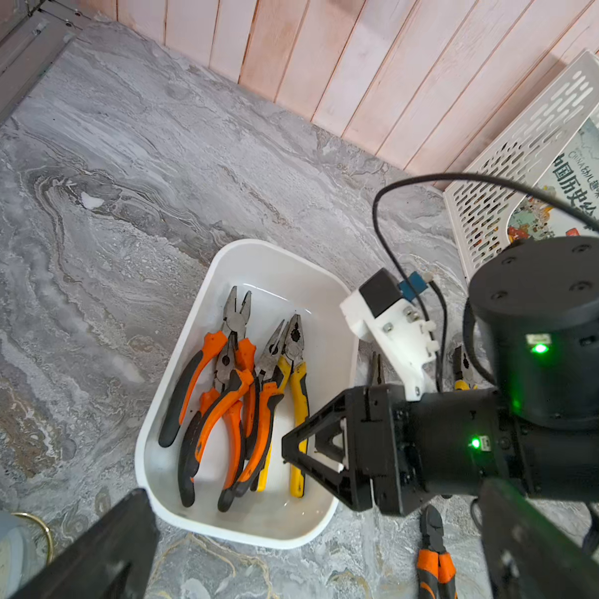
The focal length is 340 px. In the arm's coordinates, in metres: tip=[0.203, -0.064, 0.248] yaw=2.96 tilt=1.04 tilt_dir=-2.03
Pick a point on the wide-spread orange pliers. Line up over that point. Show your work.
Wide-spread orange pliers: pixel (234, 319)
Spot straight below the gripper: (198, 505)
Gap right in the picture ≈ 0.008 m
Gap up in the picture ≈ 0.158 m
Picture right, in the arm's axes = (cos(yaw), sin(yaw)) = (cos(2.96), sin(2.96)) = (-0.984, 0.181)
Picture up, in the arm's axes = (-sin(yaw), cos(yaw)) = (-0.181, -0.984)
Move = gap right × picture right + gap up × picture up = 0.008 × (-0.984, 0.181) + 0.158 × (-0.181, -0.984) = (-0.036, -0.154) m
Target = tip + move = (0.203, -0.064) + (-0.036, -0.154) = (0.167, -0.218) m
Distance to move = √((-0.036)² + (-0.154)²) = 0.158 m
Lined up before moving (within 0.02 m)? 0.158 ≥ 0.02, so no
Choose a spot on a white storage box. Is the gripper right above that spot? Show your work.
White storage box: pixel (267, 518)
Spot straight below the gripper: (198, 505)
Gap right in the picture ≈ 0.060 m
Gap up in the picture ≈ -0.009 m
Picture right, in the arm's axes = (cos(yaw), sin(yaw)) = (cos(2.96), sin(2.96)) = (-0.984, 0.181)
Picture up, in the arm's axes = (-sin(yaw), cos(yaw)) = (-0.181, -0.984)
Move = gap right × picture right + gap up × picture up = 0.060 × (-0.984, 0.181) + (-0.009) × (-0.181, -0.984) = (-0.057, 0.020) m
Target = tip + move = (0.203, -0.064) + (-0.057, 0.020) = (0.146, -0.044) m
Distance to move = √((-0.057)² + 0.020²) = 0.060 m
Lined up (within 0.02 m)? 0.060 ≥ 0.02, so no
